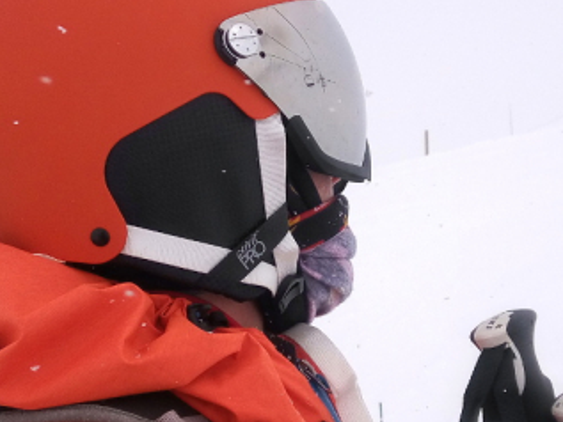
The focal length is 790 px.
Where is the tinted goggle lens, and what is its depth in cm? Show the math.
Pixel: (304, 80)
Edges: (260, 9), (368, 178)
Span in the image = sqrt((368 - 260)^2 + (178 - 9)^2) = 201 px
Actual span: about 13.9 cm
Depth = focal length * actual span / span in the image = 790 * 13.9 / 201 = 54.6 cm
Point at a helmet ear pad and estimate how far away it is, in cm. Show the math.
Pixel: (190, 194)
Edges: (166, 288), (221, 94)
Span in the image = sqrt((221 - 166)^2 + (288 - 94)^2) = 202 px
Actual span: about 12.3 cm
Depth = focal length * actual span / span in the image = 790 * 12.3 / 202 = 48.1 cm
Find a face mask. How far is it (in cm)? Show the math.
Pixel: (329, 273)
Edges: (311, 320), (345, 227)
Span in the image = sqrt((345 - 311)^2 + (320 - 227)^2) = 99 px
Actual span: about 7.2 cm
Depth = focal length * actual span / span in the image = 790 * 7.2 / 99 = 57.5 cm
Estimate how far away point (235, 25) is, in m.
0.51
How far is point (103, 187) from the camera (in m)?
0.47
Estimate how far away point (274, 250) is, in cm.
52.3
